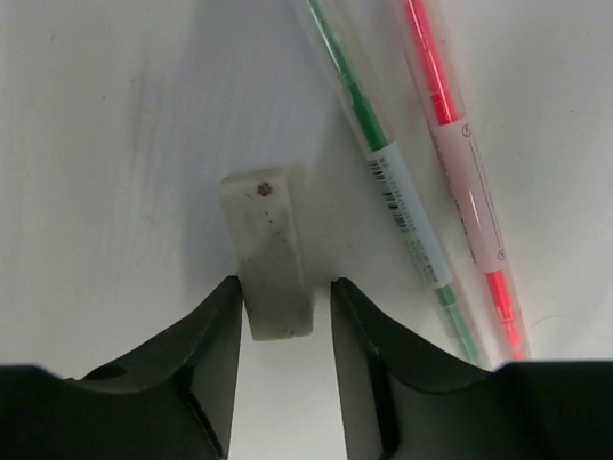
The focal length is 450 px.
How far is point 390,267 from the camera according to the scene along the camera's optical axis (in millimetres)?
144

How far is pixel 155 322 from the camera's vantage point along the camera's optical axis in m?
0.15

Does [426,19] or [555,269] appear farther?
[555,269]

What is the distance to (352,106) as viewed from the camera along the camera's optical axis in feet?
0.41

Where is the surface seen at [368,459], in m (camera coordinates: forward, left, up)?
(0.079, -0.011, -0.040)

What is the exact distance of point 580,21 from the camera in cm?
11.5

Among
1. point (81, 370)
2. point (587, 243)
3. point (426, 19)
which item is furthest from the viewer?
point (81, 370)

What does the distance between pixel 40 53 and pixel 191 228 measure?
0.215 feet

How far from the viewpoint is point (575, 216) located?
13.5 cm

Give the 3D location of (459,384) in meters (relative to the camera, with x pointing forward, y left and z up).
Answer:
(0.041, -0.014, -0.014)

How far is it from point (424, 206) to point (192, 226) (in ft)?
0.23

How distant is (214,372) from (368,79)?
0.277 ft

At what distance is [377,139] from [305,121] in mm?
21

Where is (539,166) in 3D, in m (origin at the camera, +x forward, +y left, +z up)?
(0.130, -0.067, 0.018)

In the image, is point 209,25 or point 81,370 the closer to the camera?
point 209,25

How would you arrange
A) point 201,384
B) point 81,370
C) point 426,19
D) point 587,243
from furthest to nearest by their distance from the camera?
point 81,370
point 587,243
point 426,19
point 201,384

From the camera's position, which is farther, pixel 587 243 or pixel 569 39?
pixel 587 243

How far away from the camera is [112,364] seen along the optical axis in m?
0.08

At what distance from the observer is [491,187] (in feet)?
0.43

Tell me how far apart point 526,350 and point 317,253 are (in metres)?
0.08

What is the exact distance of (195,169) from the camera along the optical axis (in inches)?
5.26

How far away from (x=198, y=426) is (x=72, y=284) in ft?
0.33

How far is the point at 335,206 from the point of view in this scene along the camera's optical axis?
13.6 centimetres
